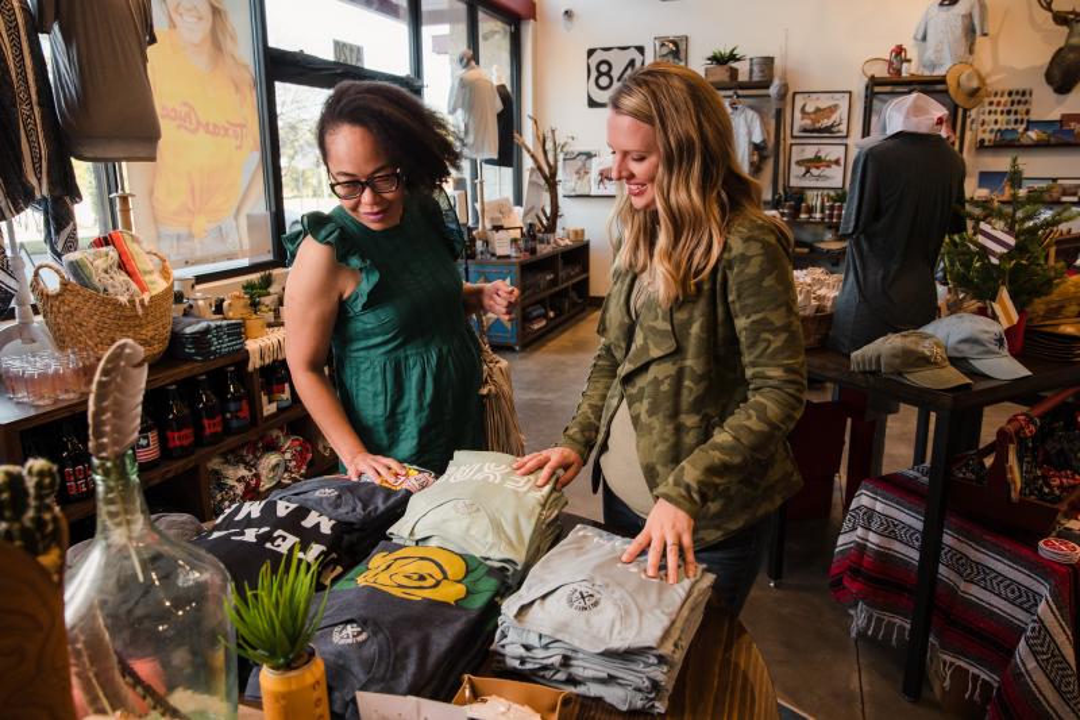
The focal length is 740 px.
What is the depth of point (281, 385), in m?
3.234
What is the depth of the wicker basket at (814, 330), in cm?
263.3
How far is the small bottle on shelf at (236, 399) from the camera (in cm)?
300.4
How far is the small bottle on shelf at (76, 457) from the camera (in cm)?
234.2
